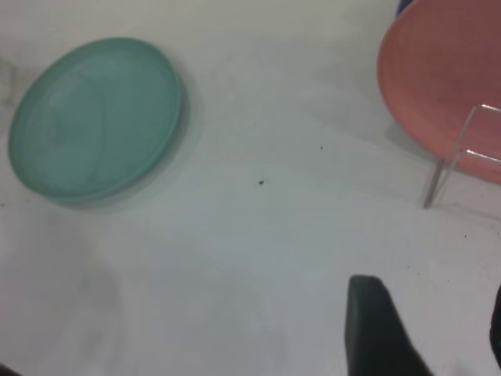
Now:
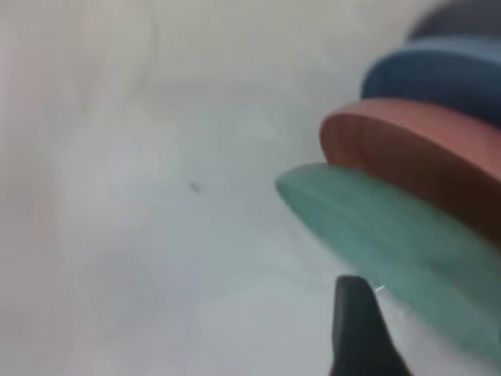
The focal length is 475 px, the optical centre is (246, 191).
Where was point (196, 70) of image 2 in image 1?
[228, 95]
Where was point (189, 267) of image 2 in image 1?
[273, 249]
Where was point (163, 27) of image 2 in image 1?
[190, 73]
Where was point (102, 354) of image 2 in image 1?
[211, 357]
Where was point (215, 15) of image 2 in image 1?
[232, 53]
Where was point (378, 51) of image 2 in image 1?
[376, 41]
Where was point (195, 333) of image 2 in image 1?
[298, 304]
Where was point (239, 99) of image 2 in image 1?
[273, 106]
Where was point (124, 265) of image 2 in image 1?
[211, 268]
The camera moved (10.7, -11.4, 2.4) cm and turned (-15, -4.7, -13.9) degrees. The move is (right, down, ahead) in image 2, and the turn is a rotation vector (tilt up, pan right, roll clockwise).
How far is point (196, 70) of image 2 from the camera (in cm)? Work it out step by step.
In image 1: (228, 95)
Lens distortion: small
With the camera's turn undone = (228, 95) rotated by (15, 4.7, 13.9) degrees = (309, -41)
Shift in x = 309 - 196 = 113 px
Pixels from centre = 309 - 246 = 63 px
Depth = (focal length * move right - pixels from centre * move ahead) / shift = (475 * 10.7 - 63 * 2.4) / 113 = (5082.5 - 151.2) / 113 = 4931.3 / 113 = 43.6 cm
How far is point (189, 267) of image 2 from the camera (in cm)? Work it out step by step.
In image 1: (273, 249)
Lens distortion: small
With the camera's turn undone = (273, 249) rotated by (15, 4.7, 13.9) degrees = (312, 135)
Shift in y = 135 - 267 = -132 px
Pixels from centre = 135 - 191 = -56 px
Depth = (focal length * move down - pixels from centre * move ahead) / shift = (475 * (-11.4) - (-56) * 2.4) / (-132) = (-5415 - (-134.4)) / (-132) = -5280.6 / (-132) = 40.0 cm
